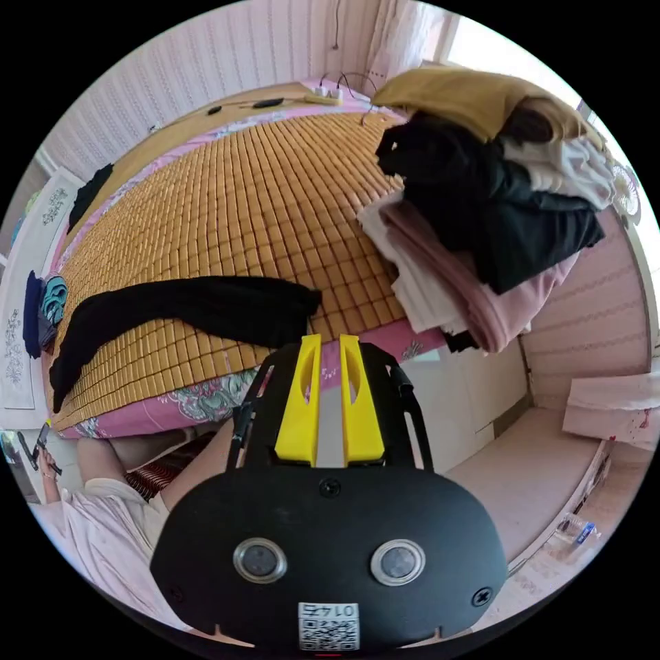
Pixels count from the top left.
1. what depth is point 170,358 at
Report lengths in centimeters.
29.9 centimeters
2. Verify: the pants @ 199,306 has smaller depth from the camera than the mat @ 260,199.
yes
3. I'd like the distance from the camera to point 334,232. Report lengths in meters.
0.345 meters
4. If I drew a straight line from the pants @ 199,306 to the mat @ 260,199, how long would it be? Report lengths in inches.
11.0 inches
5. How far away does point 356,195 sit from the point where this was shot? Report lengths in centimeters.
36.7 centimeters
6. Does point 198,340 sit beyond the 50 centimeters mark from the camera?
no
